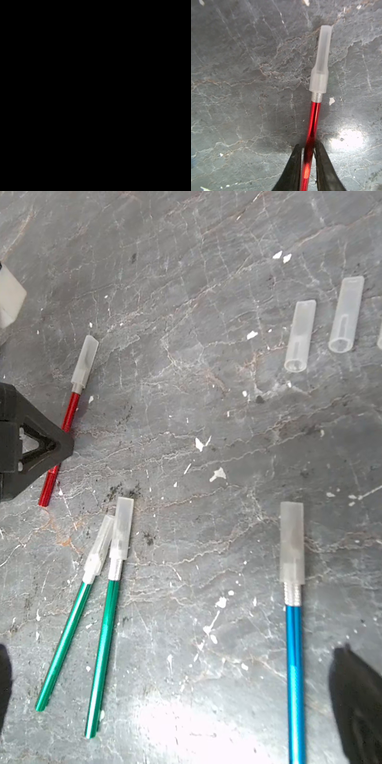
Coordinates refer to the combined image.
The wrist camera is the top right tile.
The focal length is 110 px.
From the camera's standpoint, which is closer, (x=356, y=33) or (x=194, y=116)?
(x=356, y=33)

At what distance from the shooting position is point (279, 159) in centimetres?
10.5

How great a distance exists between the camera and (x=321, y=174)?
69 millimetres

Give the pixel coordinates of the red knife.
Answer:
(312, 119)

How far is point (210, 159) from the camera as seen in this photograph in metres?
0.120

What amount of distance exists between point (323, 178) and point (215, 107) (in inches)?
3.84

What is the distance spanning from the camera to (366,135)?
0.082m

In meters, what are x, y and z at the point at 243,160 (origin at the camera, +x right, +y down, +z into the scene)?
(-0.039, 0.057, 0.113)

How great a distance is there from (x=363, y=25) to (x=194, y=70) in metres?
0.131

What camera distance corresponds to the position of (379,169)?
0.086 m

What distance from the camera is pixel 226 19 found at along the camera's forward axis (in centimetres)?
8.4

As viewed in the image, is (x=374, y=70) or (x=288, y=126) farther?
(x=288, y=126)

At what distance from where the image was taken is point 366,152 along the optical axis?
0.085m

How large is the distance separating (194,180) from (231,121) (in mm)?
77

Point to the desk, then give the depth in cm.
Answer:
(222,82), 9.7 cm

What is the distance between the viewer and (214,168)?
0.400ft

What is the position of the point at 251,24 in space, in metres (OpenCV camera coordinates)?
(-0.024, -0.047, 0.081)
